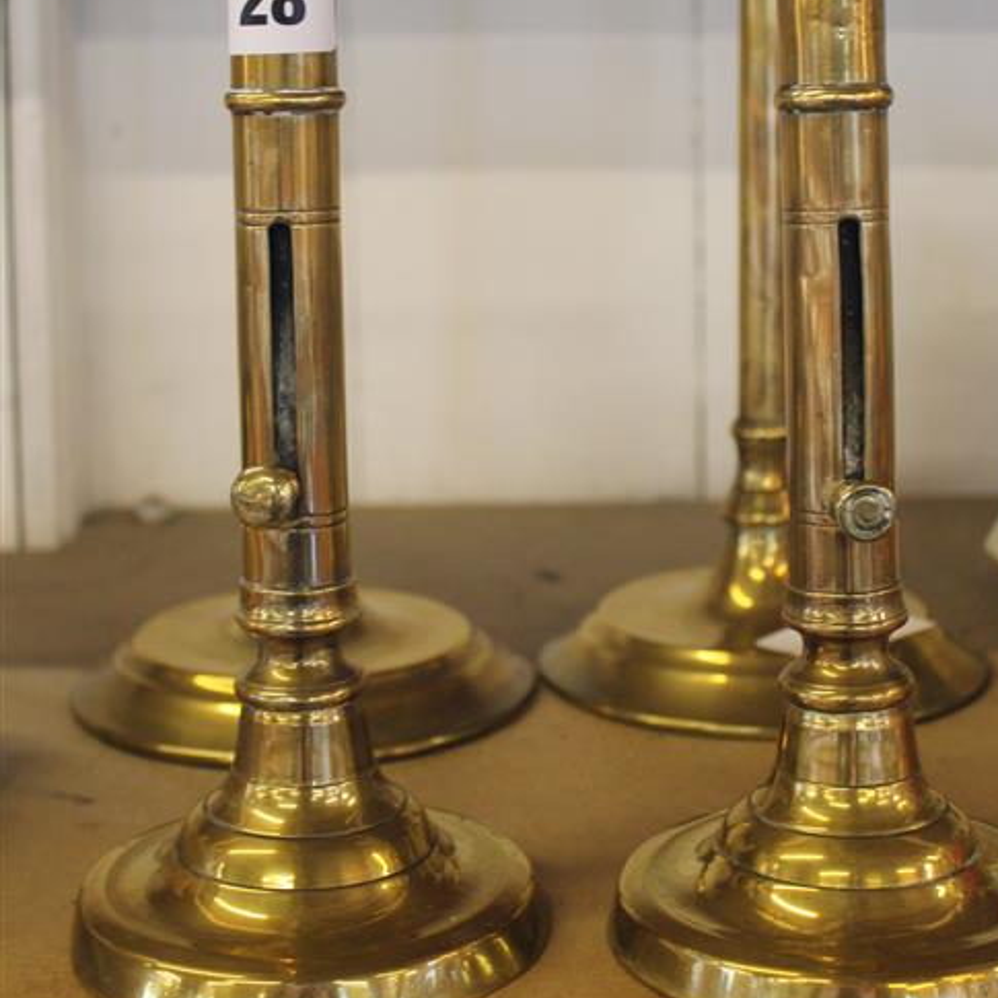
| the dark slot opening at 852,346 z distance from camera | 65.2 centimeters |
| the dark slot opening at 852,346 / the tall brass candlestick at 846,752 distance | 8.1 centimeters |
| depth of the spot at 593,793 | 77.3 centimeters |
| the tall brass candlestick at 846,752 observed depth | 65.8 centimeters |
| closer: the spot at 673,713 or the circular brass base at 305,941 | the circular brass base at 305,941 |
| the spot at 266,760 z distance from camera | 66.5 centimeters |
